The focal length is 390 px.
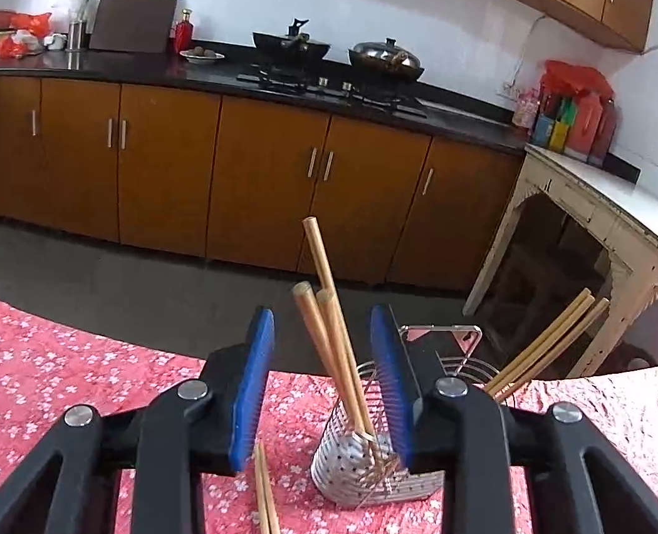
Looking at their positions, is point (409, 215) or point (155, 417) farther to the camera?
point (409, 215)

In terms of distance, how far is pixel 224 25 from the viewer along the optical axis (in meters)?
1.476

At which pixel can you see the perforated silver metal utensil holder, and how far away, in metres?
[356,463], 0.273 metres

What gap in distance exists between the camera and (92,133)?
116.9 cm

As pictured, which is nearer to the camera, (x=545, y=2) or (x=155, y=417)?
(x=155, y=417)

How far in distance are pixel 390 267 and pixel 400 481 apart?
132.4 cm

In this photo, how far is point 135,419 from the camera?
0.076 m

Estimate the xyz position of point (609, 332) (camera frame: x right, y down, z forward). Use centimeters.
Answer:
(75.0, 20.3, 83.2)

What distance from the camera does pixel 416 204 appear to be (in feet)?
4.759

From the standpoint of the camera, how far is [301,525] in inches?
11.12

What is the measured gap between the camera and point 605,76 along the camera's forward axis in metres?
1.608

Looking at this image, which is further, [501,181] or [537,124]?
[537,124]

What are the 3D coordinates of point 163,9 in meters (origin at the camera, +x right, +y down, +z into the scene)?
(-0.765, -1.153, 1.353)

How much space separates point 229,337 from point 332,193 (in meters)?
0.634

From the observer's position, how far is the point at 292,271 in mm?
1591

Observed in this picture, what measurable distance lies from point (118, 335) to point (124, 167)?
2.021 feet

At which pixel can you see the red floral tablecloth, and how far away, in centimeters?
(12,388), 28.7 centimeters

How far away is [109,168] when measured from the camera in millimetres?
1257

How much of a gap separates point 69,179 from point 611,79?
2767 mm
